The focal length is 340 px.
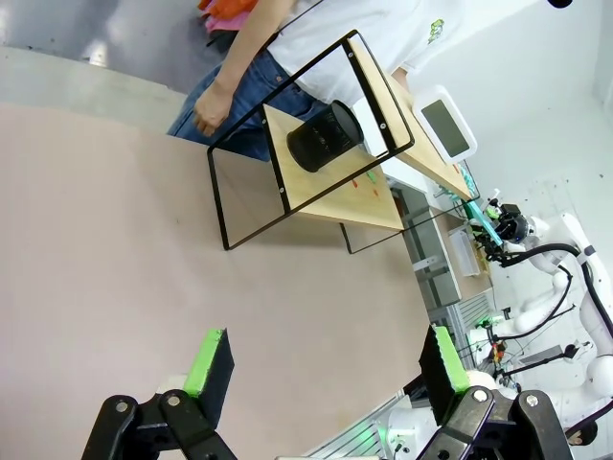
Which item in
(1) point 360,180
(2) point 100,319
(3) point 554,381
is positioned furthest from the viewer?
(3) point 554,381

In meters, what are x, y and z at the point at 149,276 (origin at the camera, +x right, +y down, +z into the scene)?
(-0.245, 0.042, 0.478)

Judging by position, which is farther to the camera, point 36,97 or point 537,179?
point 537,179

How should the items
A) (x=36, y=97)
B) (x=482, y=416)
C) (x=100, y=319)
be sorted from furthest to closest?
(x=36, y=97)
(x=100, y=319)
(x=482, y=416)

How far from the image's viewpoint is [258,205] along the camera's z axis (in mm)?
737

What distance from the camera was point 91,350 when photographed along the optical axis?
1.191 feet

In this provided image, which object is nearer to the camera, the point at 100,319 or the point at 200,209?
the point at 100,319

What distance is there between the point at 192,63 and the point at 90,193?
6.925ft

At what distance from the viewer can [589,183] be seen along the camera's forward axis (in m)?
2.864

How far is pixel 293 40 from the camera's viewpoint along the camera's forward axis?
25.45 inches

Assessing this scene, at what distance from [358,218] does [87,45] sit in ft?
6.215

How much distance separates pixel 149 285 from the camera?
472 millimetres

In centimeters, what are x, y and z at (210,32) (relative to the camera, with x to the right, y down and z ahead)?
(-81.7, -170.9, 228.3)

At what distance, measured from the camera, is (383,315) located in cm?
96.2

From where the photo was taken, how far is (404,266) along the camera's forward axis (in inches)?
47.69

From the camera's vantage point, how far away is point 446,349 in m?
0.123

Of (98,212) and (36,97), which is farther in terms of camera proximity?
(36,97)

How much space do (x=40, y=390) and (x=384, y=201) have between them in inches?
29.14

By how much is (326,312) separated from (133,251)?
0.445m

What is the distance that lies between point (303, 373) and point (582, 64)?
417.1 centimetres

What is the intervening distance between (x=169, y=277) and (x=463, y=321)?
1.684 metres

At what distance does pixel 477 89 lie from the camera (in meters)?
2.791

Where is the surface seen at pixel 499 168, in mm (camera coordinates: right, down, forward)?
(2136, -917, 3506)
